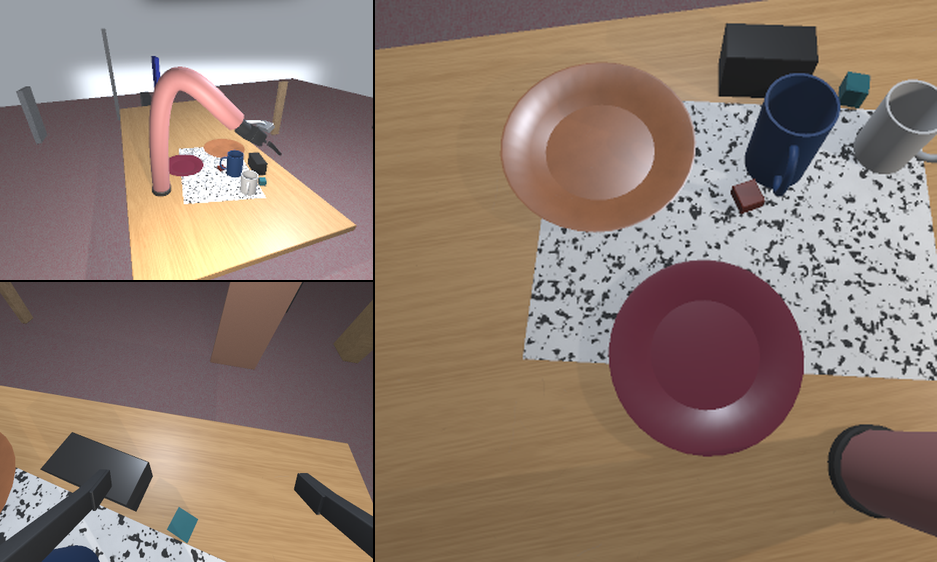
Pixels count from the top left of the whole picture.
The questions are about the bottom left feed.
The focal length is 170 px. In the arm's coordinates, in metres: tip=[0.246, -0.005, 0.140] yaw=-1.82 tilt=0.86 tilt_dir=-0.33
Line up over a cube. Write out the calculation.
Cube: pixel (182, 525)
Going straight down, the gripper lands at: (181, 509)
Offset right in the picture ≈ 0.000 m
Offset up in the picture ≈ -0.021 m
Picture right, in the arm's axes = (cos(yaw), sin(yaw)) = (cos(-1.82), sin(-1.82)) = (-0.247, -0.969)
Picture up, in the arm's axes = (-sin(yaw), cos(yaw)) = (0.969, -0.247)
Move = offset right * picture right + offset up * picture up = 0.000 * (-0.247, -0.969) + (-0.021) * (0.969, -0.247) = (-0.020, 0.005) m
Goal = tip + move = (0.246, -0.005) + (-0.020, 0.005) = (0.226, 0.000) m
Distance to move = sqrt((-0.020)^2 + 0.005^2) = 0.021 m
Lined up to begin with (within 0.02 m)? 0.021 >= 0.02, so no
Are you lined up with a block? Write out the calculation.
Block: pixel (95, 457)
Going straight down, the gripper lands at: (181, 509)
Offset right in the picture ≈ -0.113 m
Offset up in the picture ≈ 0.049 m
Picture right, in the arm's axes = (cos(yaw), sin(yaw)) = (cos(-1.82), sin(-1.82)) = (-0.247, -0.969)
Picture up, in the arm's axes = (-sin(yaw), cos(yaw)) = (0.969, -0.247)
Move = offset right * picture right + offset up * picture up = -0.113 * (-0.247, -0.969) + 0.049 * (0.969, -0.247) = (0.075, 0.097) m
Goal = tip + move = (0.246, -0.005) + (0.075, 0.097) = (0.321, 0.092) m
Distance to move = sqrt(0.075^2 + 0.097^2) = 0.123 m
Lined up (within 0.02 m)? 0.123 >= 0.02, so no
